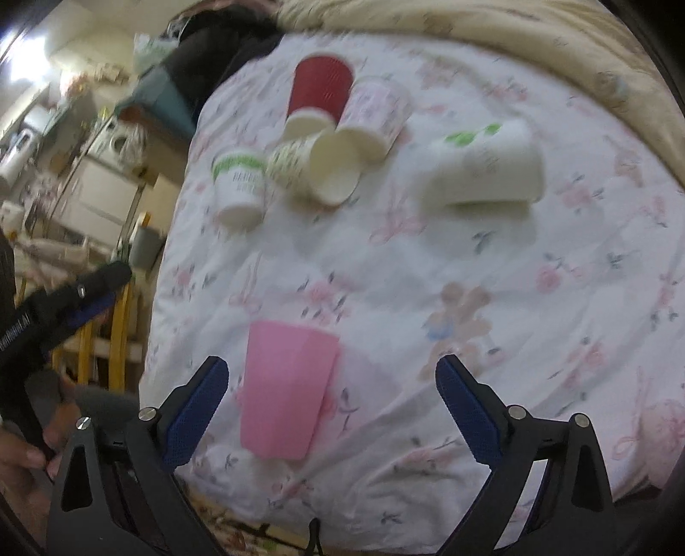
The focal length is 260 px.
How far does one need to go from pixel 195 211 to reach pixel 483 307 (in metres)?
0.38

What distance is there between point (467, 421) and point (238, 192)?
0.27 metres

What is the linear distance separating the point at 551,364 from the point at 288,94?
509 millimetres

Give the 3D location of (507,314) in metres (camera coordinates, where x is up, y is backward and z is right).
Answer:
(-0.021, -0.158, 0.126)

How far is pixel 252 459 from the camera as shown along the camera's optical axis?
7.59 inches

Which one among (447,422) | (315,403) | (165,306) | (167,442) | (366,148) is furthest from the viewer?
(165,306)

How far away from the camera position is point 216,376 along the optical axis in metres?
0.10

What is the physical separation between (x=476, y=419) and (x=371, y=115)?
0.24m

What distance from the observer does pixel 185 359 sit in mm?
267

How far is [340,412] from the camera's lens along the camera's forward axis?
0.19 metres

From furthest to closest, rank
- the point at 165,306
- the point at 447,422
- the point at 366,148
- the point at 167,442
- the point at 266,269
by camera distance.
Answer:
1. the point at 165,306
2. the point at 266,269
3. the point at 366,148
4. the point at 447,422
5. the point at 167,442

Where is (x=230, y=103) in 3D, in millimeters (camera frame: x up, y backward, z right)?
(397, -444, -223)

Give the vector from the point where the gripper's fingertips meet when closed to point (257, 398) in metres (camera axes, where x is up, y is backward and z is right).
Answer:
(-0.042, -0.037, -0.053)

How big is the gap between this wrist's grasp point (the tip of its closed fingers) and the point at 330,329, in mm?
90

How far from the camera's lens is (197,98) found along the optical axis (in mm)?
474

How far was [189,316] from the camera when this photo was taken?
0.950 ft

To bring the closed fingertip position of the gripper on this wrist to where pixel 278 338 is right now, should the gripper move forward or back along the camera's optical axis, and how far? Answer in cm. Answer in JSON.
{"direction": "forward", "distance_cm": 4.4}

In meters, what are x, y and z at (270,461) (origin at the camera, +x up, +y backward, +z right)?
(-0.153, -0.186, -0.053)

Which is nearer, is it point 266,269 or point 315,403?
point 315,403

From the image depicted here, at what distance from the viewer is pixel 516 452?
0.05 m

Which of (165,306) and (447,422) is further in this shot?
(165,306)

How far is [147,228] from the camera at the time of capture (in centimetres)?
130.5

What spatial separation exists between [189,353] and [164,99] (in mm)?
558

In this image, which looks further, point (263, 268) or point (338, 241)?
point (263, 268)

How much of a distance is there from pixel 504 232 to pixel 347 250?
5.42 inches

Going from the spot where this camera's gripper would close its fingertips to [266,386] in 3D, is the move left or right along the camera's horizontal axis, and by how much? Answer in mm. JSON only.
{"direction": "left", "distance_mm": 46}

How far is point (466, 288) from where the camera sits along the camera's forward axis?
179 mm
